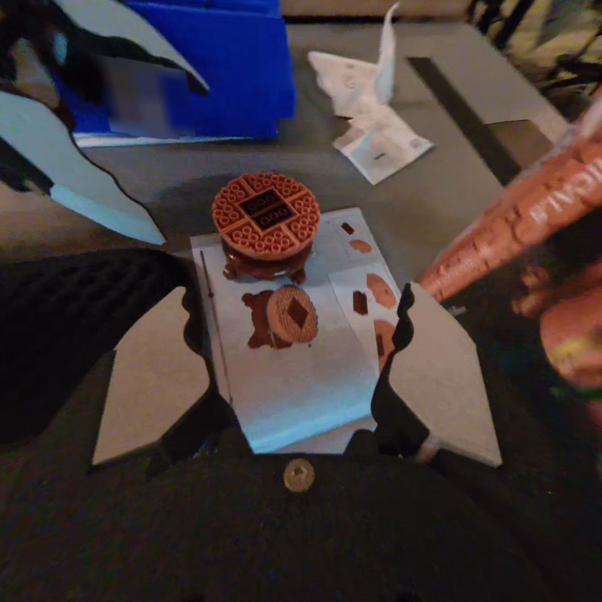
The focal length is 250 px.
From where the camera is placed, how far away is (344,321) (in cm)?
22.0

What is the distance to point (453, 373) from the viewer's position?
0.075 meters

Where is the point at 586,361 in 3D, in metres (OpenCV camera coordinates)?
(0.143, 0.030, 0.126)

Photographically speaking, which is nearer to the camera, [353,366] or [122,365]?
[122,365]

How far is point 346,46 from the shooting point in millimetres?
399

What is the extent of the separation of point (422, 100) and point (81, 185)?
438 millimetres

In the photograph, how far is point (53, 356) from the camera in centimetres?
17.4

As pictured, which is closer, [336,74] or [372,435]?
[372,435]

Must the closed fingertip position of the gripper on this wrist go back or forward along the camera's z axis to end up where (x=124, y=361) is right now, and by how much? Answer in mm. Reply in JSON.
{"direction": "back", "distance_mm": 65}

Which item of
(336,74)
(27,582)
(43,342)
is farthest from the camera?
(336,74)

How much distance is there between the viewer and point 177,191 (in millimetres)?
257

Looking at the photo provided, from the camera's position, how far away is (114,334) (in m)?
0.185

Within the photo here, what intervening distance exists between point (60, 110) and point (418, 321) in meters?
0.252

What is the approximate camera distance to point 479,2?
5.924 ft

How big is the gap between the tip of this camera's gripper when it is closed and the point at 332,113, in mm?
305

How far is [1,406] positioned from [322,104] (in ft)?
1.416

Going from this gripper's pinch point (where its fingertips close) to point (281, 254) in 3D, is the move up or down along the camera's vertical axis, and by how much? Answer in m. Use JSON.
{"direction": "up", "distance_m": 0.023}

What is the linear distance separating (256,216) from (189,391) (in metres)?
0.149

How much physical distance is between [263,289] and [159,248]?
103 millimetres

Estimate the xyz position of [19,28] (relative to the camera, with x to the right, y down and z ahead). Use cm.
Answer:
(-13.9, -13.5, 12.4)

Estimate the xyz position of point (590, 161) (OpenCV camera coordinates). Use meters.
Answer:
(0.126, -0.060, 0.110)

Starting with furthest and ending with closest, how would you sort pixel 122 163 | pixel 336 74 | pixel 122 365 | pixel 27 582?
pixel 336 74
pixel 122 163
pixel 122 365
pixel 27 582

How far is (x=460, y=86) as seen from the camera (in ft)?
1.283

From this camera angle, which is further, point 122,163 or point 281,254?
point 122,163

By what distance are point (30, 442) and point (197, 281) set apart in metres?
0.151

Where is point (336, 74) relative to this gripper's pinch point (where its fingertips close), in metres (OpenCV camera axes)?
(0.048, -0.287, 0.189)

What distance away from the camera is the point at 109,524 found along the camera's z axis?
0.043 m
